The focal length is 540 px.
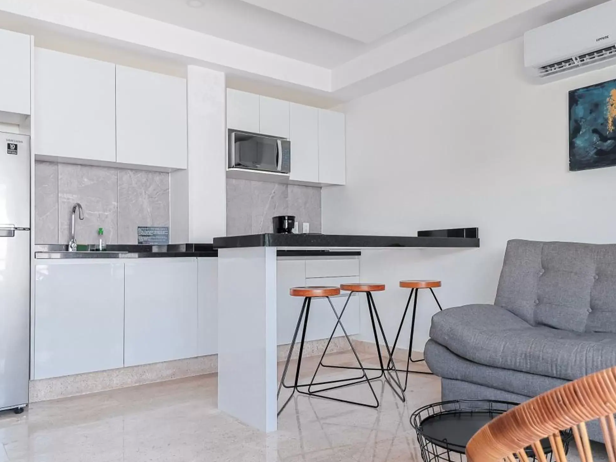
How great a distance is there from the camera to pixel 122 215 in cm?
451

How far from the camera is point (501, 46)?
3824mm

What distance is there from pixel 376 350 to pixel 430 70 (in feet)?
8.09

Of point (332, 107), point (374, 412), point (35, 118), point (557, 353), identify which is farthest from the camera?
point (332, 107)

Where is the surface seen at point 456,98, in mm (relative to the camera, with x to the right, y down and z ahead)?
(1180, -1045, 4182)

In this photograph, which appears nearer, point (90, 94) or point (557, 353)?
point (557, 353)

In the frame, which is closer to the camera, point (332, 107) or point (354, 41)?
point (354, 41)

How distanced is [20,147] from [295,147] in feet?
7.60

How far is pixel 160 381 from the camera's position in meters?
4.04

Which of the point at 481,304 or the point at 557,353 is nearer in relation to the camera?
the point at 557,353

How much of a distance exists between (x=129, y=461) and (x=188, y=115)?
2814 millimetres

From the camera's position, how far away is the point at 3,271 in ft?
11.0

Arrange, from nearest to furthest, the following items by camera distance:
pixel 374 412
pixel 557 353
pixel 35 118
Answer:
1. pixel 557 353
2. pixel 374 412
3. pixel 35 118

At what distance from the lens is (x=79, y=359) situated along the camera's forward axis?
144 inches

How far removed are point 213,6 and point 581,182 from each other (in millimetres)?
2764

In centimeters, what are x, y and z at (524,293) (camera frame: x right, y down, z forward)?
(125, 36, 298)

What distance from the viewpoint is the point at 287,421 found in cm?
293

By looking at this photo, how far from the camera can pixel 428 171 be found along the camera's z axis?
4420mm

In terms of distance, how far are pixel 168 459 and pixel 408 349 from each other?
2.44 metres

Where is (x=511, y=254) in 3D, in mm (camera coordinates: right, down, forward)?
(1241, 141, 3158)

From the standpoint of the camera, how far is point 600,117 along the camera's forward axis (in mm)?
3161

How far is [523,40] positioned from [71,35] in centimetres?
312

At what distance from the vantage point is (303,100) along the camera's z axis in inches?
220
